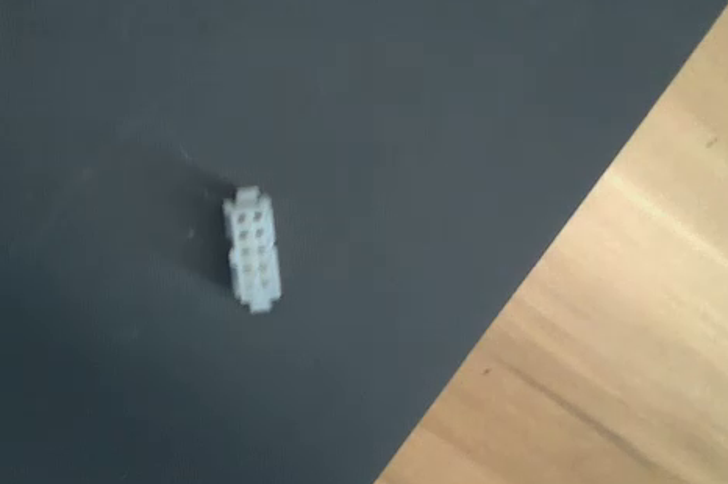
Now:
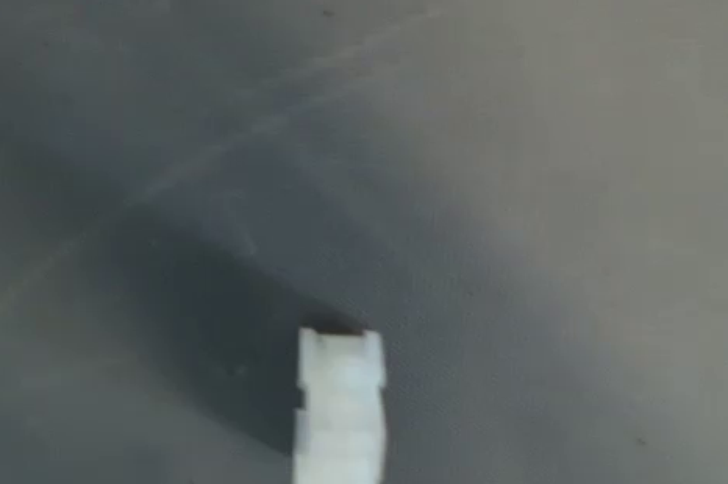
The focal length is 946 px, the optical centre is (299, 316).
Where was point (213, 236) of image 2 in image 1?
[165, 150]
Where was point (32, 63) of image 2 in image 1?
[58, 67]
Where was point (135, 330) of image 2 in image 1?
[129, 216]
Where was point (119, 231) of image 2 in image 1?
[113, 156]
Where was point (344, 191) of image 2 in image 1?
[231, 113]
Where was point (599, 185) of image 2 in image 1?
[363, 89]
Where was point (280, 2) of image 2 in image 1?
[181, 17]
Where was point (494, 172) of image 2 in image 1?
[307, 90]
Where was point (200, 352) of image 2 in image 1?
[168, 224]
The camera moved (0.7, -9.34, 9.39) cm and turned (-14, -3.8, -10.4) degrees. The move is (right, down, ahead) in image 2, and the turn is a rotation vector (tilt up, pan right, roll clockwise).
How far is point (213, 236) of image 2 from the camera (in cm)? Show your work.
Match in image 1: (165, 150)
Lens distortion: small
Corrected for the turn = (165, 150) rotated by (14, 3.8, 10.4) degrees = (277, -119)
Shift in y = -119 - 236 = -355 px
Pixels from centre = -119 - 316 = -435 px
Depth = (focal length · move down - pixels from centre · move ahead) / shift = (946 · (-9.34) - (-435) · 9.39) / (-355) = (-8835.64 - (-4084.65)) / (-355) = -4750.99 / (-355) = 13.4 cm
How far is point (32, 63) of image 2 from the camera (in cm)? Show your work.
Match in image 1: (58, 67)
Lens distortion: small
Corrected for the turn = (58, 67) rotated by (14, 3.8, 10.4) degrees = (177, -236)
Shift in y = -236 - 63 = -299 px
Pixels from centre = -236 - 316 = -552 px
Depth = (focal length · move down - pixels from centre · move ahead) / shift = (946 · (-9.34) - (-552) · 9.39) / (-299) = (-8835.64 - (-5183.28)) / (-299) = -3652.36 / (-299) = 12.2 cm
